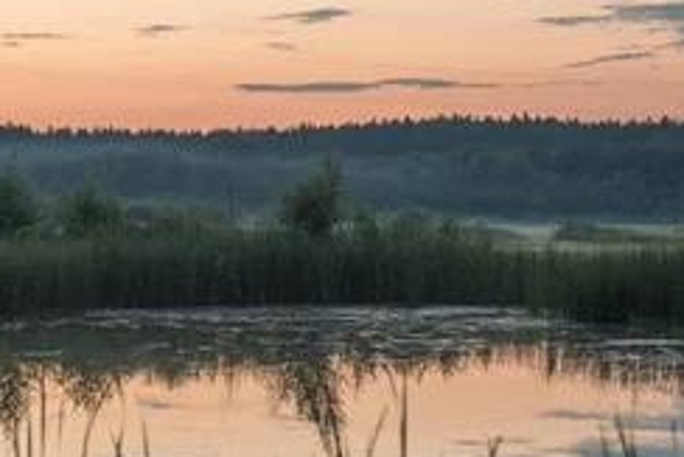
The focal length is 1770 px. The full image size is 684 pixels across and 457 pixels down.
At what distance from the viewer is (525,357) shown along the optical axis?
13.9m

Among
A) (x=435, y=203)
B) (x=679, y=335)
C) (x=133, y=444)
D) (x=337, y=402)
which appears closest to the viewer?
(x=133, y=444)

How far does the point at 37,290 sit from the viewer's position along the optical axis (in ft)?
59.8

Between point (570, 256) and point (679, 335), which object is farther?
point (570, 256)

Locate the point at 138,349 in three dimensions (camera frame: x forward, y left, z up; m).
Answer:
(14.08, 1.63, -0.96)

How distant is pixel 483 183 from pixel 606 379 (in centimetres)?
5396

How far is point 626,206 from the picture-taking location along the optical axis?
64107 millimetres

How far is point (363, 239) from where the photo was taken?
804 inches

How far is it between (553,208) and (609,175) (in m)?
2.93

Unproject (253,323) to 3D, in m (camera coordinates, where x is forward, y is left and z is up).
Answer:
(16.64, 0.83, -0.90)

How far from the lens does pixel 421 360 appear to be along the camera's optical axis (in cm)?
1341

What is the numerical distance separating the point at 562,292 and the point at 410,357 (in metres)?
4.45

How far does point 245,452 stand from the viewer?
352 inches

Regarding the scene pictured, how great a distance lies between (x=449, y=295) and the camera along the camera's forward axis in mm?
19635

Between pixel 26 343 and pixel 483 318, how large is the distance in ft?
16.9

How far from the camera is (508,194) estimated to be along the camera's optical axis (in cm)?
6571

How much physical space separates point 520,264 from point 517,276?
15cm

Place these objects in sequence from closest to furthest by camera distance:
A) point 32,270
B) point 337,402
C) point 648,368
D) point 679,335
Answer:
point 337,402 < point 648,368 < point 679,335 < point 32,270

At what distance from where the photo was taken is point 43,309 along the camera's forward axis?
1818 centimetres

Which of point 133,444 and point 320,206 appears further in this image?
point 320,206

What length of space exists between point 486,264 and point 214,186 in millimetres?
44962

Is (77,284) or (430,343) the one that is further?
(77,284)

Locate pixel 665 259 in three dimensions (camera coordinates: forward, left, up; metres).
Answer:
(17.36, -3.14, -0.30)
